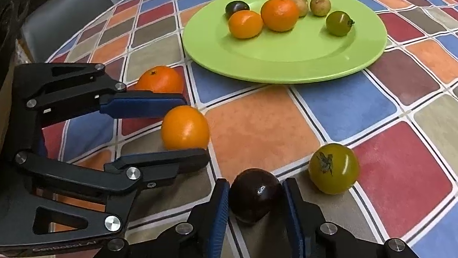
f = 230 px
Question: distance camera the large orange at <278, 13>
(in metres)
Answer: 0.214 metres, roughly.

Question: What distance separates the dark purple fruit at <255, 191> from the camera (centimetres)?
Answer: 10.8 centimetres from the camera.

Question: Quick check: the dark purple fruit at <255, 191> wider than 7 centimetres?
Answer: no

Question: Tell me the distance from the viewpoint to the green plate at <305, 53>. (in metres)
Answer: I'd say 0.206 metres.

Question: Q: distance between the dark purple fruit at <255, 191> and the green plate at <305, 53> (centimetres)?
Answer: Roughly 14.6 centimetres.

